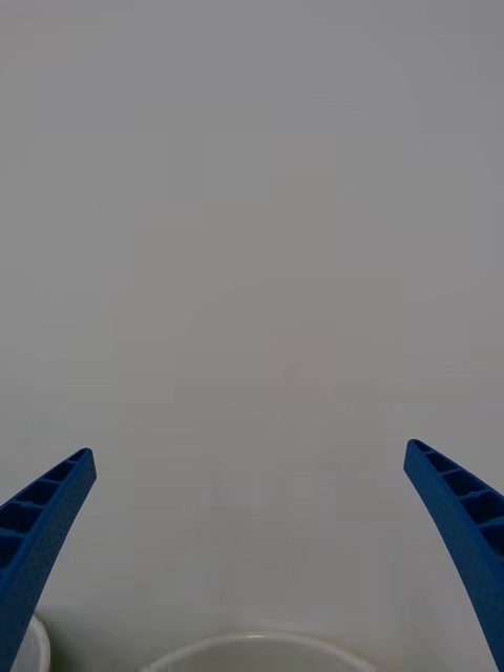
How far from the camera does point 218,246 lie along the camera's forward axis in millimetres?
318

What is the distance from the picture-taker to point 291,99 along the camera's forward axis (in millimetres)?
316

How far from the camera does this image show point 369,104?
30.4 cm

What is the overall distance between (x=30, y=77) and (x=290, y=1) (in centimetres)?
23.2

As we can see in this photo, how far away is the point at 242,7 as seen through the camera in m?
0.328

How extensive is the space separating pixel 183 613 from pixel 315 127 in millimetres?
375

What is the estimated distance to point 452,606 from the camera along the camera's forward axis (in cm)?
26.7

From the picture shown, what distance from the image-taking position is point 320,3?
316mm

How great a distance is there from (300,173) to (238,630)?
1.095ft

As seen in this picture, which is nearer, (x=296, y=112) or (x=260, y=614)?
(x=260, y=614)

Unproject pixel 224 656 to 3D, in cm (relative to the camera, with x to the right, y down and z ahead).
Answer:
(-1.8, 21.8, 27.8)

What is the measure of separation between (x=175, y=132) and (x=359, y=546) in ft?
1.118

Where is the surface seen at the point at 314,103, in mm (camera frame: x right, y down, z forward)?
(49, -178, 312)

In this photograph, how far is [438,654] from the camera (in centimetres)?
26.5

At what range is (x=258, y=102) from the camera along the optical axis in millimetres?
320

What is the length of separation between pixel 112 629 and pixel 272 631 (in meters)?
0.126

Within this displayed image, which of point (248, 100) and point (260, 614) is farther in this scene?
point (248, 100)

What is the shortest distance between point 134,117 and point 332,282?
21.5 cm

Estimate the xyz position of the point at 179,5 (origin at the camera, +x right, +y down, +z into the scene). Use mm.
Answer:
(-59, -275, 338)

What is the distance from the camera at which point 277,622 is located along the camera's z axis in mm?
283
